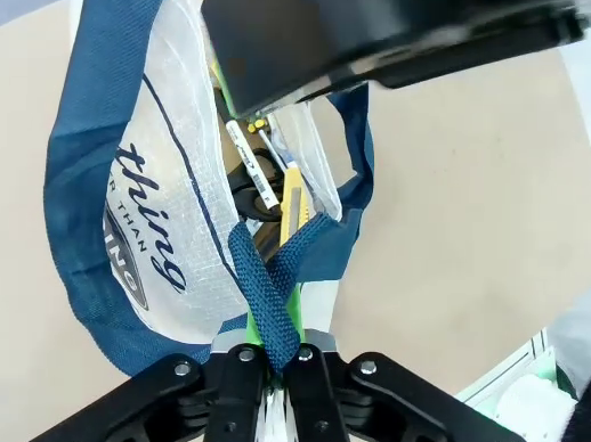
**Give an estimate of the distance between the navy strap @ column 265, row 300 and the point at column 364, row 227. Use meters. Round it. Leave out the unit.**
0.32

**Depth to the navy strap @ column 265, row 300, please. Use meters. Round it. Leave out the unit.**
0.12

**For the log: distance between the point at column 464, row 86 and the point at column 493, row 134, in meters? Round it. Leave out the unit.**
0.07

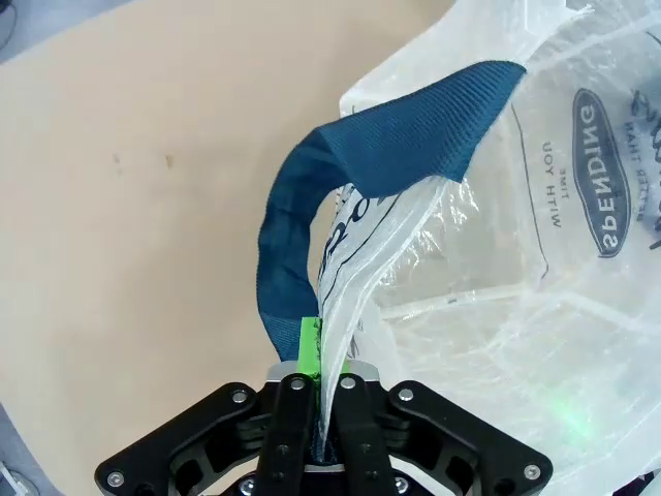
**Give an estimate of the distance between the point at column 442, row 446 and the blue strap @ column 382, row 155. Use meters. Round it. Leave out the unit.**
0.09

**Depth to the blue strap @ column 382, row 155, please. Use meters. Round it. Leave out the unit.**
0.11

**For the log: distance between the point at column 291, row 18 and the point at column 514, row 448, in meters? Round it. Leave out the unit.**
0.38

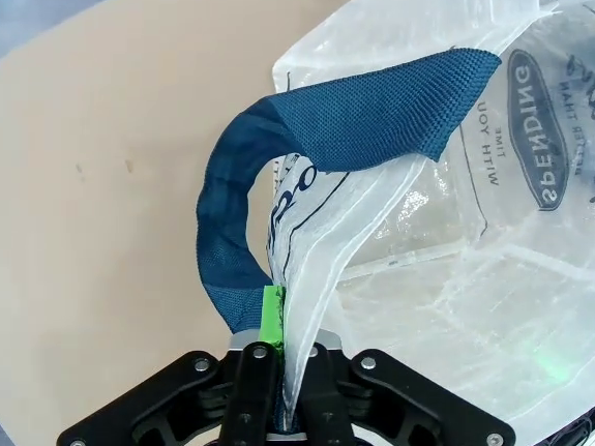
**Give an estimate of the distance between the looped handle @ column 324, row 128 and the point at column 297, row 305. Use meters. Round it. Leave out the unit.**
0.06

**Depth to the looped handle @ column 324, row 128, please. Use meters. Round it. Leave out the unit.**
0.12

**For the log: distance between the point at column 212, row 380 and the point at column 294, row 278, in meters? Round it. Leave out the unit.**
0.04

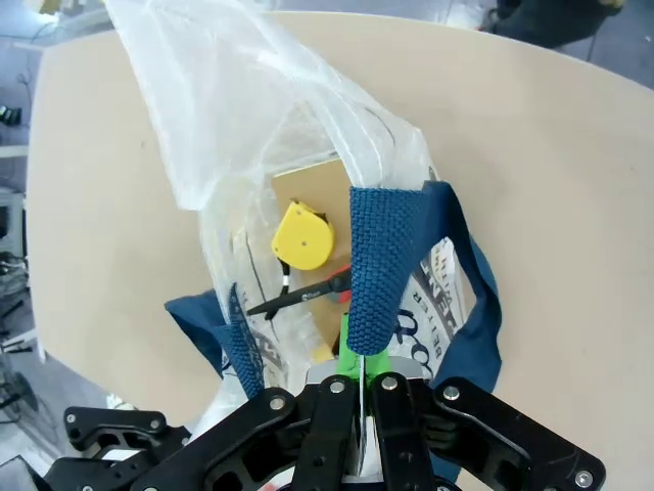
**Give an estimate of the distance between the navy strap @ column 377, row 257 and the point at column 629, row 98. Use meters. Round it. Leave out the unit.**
0.39

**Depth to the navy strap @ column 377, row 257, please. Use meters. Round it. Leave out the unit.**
0.11

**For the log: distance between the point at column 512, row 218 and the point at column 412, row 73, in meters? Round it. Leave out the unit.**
0.17

